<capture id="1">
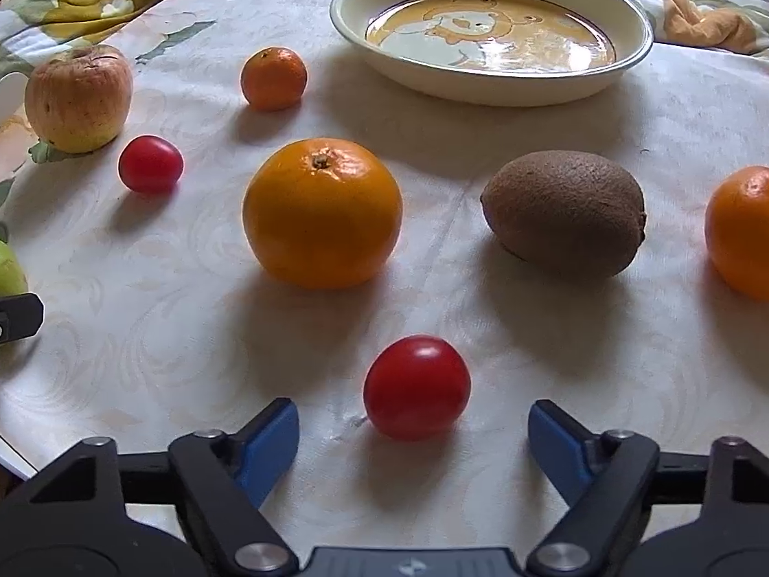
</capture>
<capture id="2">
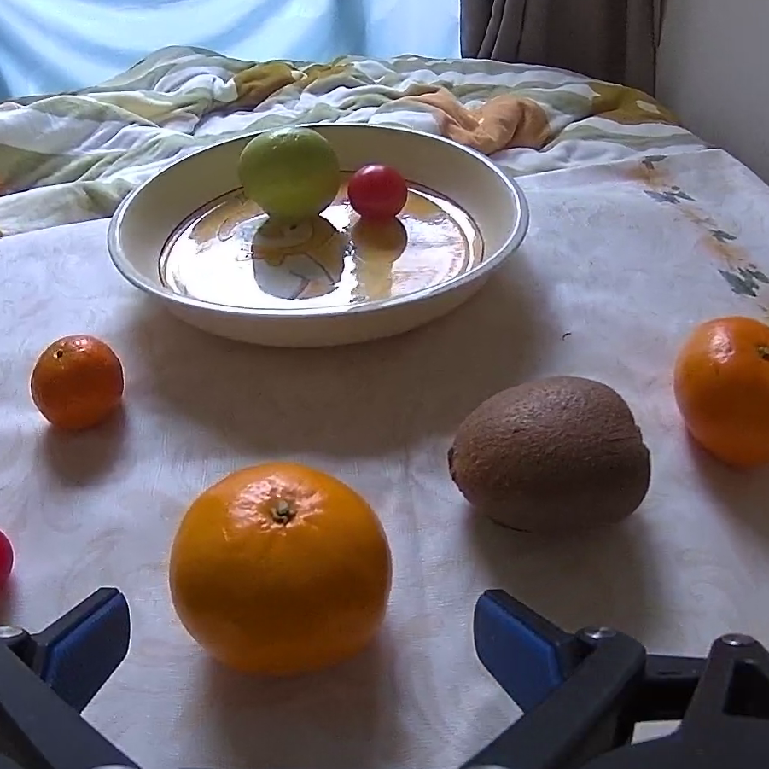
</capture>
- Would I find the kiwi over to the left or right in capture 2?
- Right.
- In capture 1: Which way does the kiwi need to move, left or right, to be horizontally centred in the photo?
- Left.
